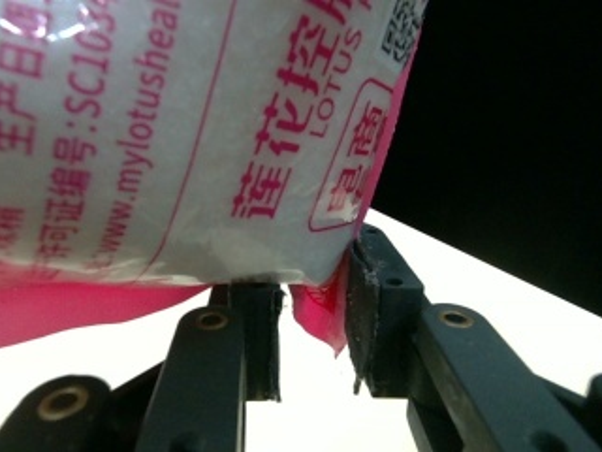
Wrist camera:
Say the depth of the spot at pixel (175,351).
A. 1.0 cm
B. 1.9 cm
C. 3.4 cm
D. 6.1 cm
D. 6.1 cm
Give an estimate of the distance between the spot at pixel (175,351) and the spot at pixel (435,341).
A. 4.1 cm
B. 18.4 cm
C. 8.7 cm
A. 4.1 cm
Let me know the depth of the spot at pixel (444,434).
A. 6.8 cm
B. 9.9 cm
A. 6.8 cm
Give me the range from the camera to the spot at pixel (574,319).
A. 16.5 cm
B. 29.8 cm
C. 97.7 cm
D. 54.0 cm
B. 29.8 cm
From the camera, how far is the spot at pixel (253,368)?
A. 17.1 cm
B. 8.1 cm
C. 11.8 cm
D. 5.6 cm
B. 8.1 cm
